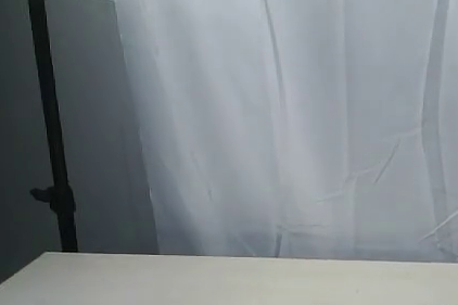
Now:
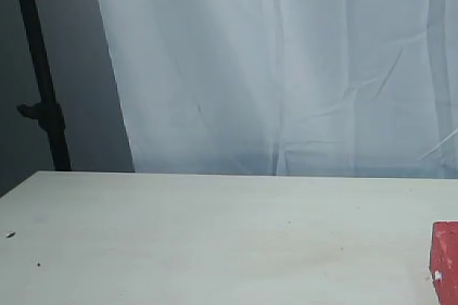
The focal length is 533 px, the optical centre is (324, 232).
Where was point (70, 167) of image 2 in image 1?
[76, 248]
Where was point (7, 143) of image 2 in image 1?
[17, 224]
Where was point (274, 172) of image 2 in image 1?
[277, 252]
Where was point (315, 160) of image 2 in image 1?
[316, 243]
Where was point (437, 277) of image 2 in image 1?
out of view
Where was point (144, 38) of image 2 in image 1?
[157, 129]
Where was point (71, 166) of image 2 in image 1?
[78, 247]
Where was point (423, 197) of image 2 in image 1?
[422, 281]
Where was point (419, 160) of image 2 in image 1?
[417, 244]
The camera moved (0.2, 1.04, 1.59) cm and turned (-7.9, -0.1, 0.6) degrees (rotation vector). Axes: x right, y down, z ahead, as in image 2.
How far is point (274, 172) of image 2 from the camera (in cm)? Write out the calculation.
Match in image 1: (277, 252)
Lens distortion: small
Corrected for the turn = (277, 252) rotated by (7.9, 0.1, -0.6) degrees = (278, 179)
Shift in y = 179 - 172 = 7 px, too small to triangulate
Depth by eye ~ 75.8 cm
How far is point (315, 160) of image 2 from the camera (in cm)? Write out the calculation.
Match in image 1: (316, 243)
Lens distortion: small
Corrected for the turn = (316, 243) rotated by (7.9, 0.1, -0.6) degrees = (317, 169)
Shift in y = 169 - 160 = 9 px, too small to triangulate
Depth by eye ~ 74.3 cm
